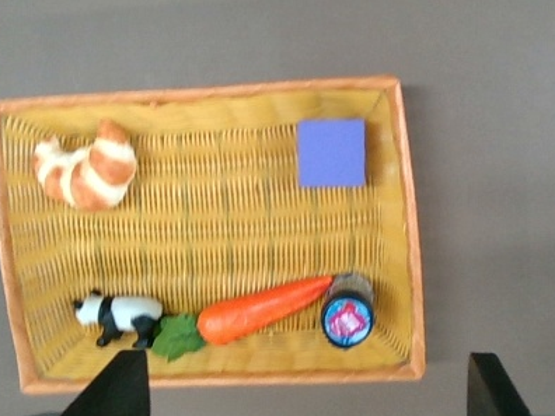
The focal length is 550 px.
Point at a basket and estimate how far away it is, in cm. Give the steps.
Position in the image: (215, 223)
Endpoints: (196, 90), (214, 383)
Size in the image = √((214 - 196)² + (383 - 90)²) = 294 px
Physical size ≈ 27.6 cm
Distance from the camera = focal length × physical size / size in the image = 550 × 27.6 / 294 = 51.6 cm
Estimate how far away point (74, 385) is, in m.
0.519
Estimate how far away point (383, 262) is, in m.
0.547
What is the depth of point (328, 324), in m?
0.480
